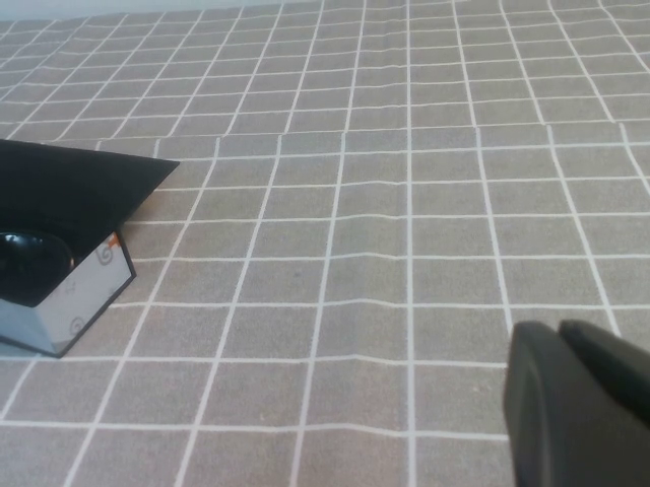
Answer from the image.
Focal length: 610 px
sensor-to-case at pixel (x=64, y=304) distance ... 31.5 centimetres
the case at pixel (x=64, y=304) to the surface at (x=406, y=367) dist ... 17.6 centimetres
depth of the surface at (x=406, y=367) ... 29.0 centimetres
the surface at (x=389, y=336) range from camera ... 30.6 centimetres
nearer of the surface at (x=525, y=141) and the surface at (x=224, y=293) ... the surface at (x=224, y=293)
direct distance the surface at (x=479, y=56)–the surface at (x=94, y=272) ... 40.8 centimetres
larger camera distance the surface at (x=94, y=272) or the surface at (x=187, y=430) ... the surface at (x=94, y=272)
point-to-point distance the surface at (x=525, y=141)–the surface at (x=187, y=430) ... 31.1 centimetres
